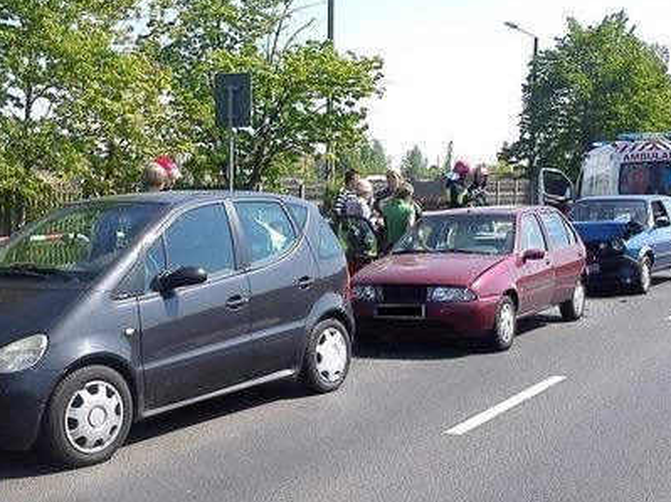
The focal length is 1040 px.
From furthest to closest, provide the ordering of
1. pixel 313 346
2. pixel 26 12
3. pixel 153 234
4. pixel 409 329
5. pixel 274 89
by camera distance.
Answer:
pixel 274 89 → pixel 26 12 → pixel 409 329 → pixel 313 346 → pixel 153 234

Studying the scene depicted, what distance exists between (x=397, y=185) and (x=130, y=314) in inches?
341

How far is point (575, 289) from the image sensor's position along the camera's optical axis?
13127mm

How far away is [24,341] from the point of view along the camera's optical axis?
19.6 feet

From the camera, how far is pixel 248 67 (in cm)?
2010

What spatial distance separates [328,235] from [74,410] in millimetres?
3135

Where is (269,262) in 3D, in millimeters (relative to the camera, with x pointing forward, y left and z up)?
(7732, 489, -88)

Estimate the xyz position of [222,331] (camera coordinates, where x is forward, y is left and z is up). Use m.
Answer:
(7.14, 0.78, -0.56)

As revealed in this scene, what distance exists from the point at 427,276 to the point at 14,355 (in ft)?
17.9

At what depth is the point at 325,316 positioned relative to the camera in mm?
8332

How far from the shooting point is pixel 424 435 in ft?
23.1

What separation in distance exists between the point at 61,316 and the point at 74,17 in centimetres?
1035

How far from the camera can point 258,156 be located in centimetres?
2095

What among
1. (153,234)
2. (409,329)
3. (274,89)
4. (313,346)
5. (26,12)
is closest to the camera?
(153,234)

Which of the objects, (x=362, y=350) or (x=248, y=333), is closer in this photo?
(x=248, y=333)

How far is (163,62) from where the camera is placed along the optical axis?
21.7 m

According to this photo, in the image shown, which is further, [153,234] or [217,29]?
[217,29]

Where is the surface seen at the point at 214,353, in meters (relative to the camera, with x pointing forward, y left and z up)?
(7.06, 0.83, -0.70)

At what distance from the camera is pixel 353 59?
20431mm

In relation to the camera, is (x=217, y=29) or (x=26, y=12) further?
(x=217, y=29)

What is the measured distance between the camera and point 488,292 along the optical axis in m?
10.4

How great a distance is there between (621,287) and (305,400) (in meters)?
10.5

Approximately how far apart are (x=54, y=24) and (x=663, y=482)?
11298 mm
